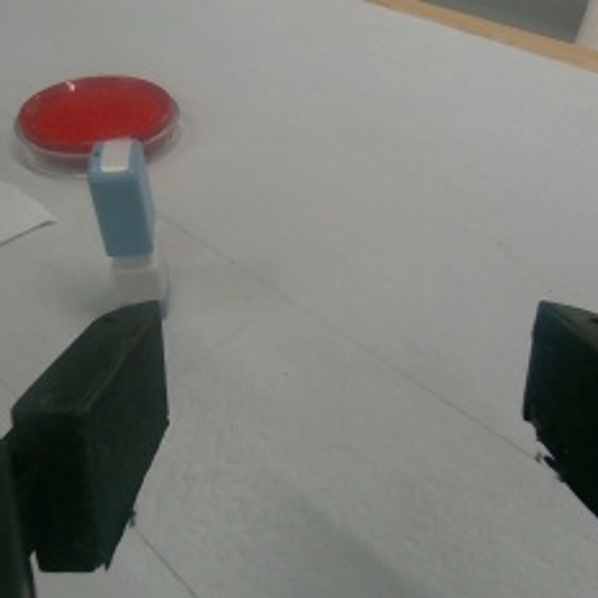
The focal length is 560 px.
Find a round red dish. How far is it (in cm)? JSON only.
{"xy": [91, 109], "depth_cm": 28.6}
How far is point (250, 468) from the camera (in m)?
0.162
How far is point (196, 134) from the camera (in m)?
0.295
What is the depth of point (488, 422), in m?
0.176
